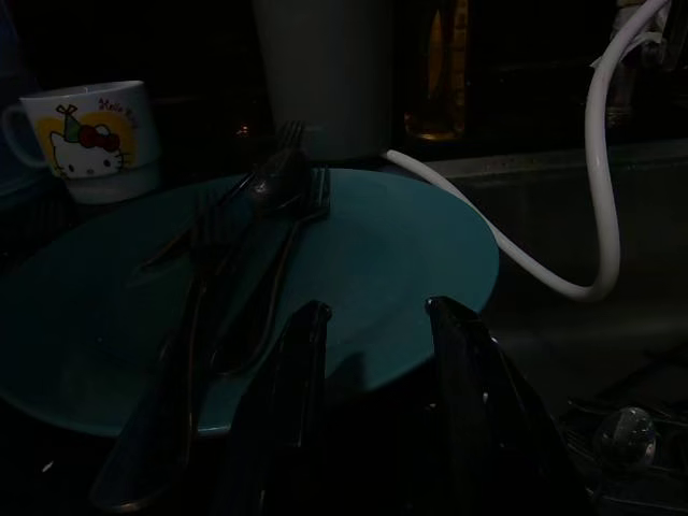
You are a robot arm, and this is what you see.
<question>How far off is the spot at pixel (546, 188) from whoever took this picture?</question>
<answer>0.409 metres</answer>
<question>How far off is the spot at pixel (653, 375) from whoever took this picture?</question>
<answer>0.435 metres</answer>
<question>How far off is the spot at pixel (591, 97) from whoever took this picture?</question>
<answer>0.275 metres</answer>
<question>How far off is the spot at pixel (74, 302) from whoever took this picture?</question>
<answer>0.190 metres</answer>
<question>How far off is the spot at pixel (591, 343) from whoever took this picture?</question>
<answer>0.469 metres</answer>
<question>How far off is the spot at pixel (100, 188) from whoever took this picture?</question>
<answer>0.330 metres</answer>
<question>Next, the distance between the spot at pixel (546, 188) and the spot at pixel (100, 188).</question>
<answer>0.380 metres</answer>
